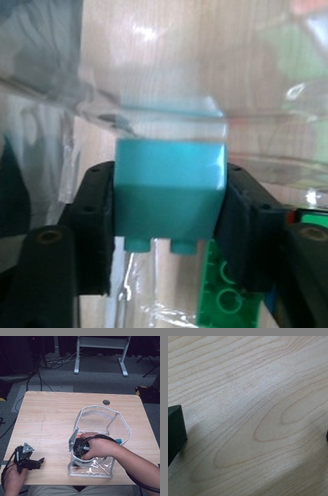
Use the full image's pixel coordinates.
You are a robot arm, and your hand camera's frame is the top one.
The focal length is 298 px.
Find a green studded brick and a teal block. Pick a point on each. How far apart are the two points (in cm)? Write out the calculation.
Green studded brick: at (214, 287), depth: about 16.1 cm
Teal block: at (170, 188), depth: about 9.0 cm
Offset across the image: about 6.8 cm
Depth offset = 16.1 - 9.0 = 7.1 cm
Total distance = sqrt(offset across the image^2 + depth offset^2) = sqrt(6.8^2 + 7.1^2) = 9.8 cm
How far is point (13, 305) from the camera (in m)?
0.051
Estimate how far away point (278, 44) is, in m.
0.184
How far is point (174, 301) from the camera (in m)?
0.185
